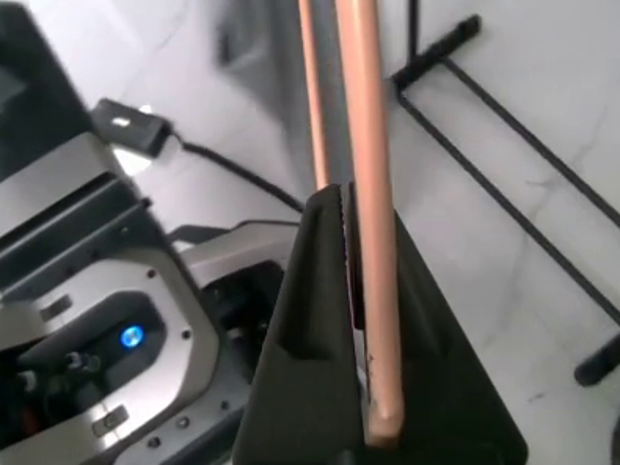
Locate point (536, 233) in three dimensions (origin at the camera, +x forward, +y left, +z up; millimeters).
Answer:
(1050, -467, -1)

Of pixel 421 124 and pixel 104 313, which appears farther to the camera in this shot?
pixel 421 124

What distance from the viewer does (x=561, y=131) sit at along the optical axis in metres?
1.101

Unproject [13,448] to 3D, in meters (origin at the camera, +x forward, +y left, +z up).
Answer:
(0.341, 0.201, -0.146)

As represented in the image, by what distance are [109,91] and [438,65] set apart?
842mm

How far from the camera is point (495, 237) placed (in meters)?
1.067

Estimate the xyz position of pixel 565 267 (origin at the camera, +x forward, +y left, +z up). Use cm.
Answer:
(102.1, -51.3, -7.0)

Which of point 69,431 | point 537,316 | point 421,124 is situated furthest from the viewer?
point 421,124

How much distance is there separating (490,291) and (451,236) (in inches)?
5.42

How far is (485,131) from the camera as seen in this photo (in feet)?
3.718

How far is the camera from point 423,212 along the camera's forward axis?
3.641 feet

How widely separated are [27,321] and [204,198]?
2.634 ft

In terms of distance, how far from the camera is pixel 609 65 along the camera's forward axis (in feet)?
3.675

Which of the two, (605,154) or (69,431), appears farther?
(605,154)

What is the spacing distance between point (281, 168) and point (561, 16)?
0.749m

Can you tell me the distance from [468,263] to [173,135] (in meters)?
0.756

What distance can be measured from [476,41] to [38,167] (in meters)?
1.064

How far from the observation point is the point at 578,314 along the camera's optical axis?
998 mm

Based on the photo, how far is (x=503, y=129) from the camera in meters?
1.126

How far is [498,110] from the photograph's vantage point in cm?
113.3

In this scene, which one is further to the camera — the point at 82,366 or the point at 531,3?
the point at 531,3

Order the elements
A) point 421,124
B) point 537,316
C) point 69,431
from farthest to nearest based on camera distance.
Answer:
point 421,124, point 537,316, point 69,431

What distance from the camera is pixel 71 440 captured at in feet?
1.183
